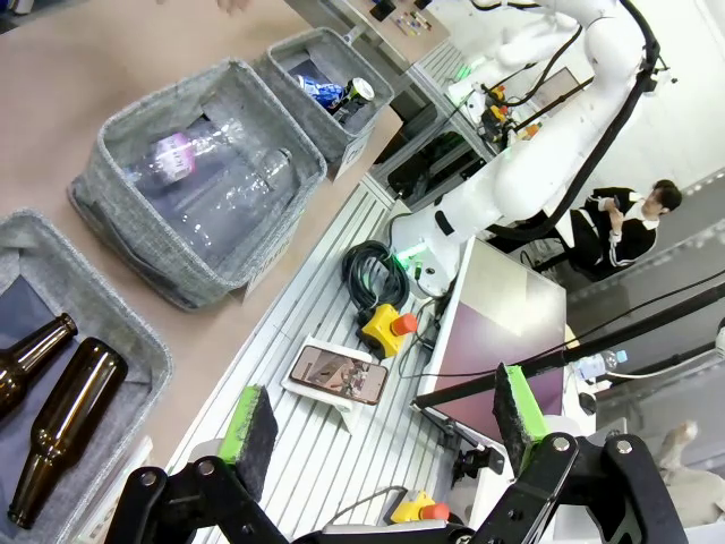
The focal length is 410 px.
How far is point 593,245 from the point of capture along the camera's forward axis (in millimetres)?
2431

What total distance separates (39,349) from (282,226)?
308 millimetres

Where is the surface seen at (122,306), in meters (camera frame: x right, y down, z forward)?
(-0.212, 0.025, 0.320)

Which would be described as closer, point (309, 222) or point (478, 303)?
point (309, 222)

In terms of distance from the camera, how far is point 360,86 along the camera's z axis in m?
0.685

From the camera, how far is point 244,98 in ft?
1.774

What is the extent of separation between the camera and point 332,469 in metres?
0.635

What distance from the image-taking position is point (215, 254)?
487 mm

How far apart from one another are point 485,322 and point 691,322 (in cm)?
242.1

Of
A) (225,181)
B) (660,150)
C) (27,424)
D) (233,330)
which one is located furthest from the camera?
(660,150)

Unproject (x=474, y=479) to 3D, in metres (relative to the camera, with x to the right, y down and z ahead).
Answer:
(0.228, 0.414, 0.753)

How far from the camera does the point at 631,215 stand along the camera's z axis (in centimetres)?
242.9

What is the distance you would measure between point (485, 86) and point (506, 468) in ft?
5.383

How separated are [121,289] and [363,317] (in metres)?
0.496

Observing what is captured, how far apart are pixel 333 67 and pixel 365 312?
53.6 cm

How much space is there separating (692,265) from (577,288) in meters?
1.060

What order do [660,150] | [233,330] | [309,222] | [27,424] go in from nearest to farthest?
[27,424]
[233,330]
[309,222]
[660,150]

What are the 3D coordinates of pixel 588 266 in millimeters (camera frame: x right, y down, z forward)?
(1549, -79, 2532)

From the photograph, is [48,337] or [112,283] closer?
[48,337]

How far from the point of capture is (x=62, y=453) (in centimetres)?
25.8

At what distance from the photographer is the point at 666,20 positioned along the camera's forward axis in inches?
80.38

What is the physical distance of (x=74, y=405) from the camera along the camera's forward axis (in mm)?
278

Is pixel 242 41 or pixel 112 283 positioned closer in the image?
pixel 112 283
